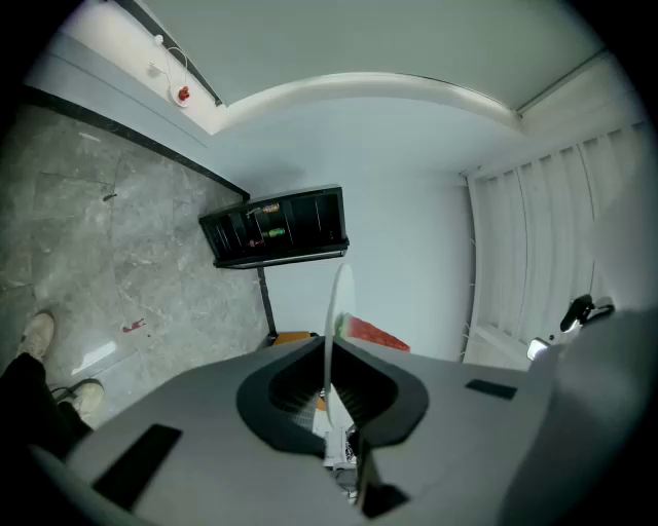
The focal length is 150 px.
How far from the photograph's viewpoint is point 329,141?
908 millimetres

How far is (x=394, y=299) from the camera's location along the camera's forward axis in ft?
5.525

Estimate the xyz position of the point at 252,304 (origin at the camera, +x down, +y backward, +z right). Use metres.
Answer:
(0.464, -1.573, -0.854)

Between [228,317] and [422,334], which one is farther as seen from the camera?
[422,334]

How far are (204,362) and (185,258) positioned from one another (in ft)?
2.395

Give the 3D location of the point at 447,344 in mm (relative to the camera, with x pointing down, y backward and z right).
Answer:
(1125, -1672, 1609)

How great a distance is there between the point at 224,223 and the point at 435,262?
2146 millimetres

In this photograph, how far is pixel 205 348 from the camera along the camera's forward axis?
0.837 meters

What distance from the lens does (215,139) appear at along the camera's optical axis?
2.111 feet

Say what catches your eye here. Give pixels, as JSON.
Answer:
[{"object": "round white plate", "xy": [336, 307]}]

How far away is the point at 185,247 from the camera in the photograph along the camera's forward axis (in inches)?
32.33

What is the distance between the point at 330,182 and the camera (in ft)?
5.270

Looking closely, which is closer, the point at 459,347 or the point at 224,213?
the point at 224,213

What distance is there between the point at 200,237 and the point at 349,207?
4.679ft

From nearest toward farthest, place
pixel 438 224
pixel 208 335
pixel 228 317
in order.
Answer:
pixel 208 335, pixel 228 317, pixel 438 224

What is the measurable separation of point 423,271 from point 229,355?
2122 mm

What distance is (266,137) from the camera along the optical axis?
76.5 centimetres

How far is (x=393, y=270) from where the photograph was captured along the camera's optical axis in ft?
5.438
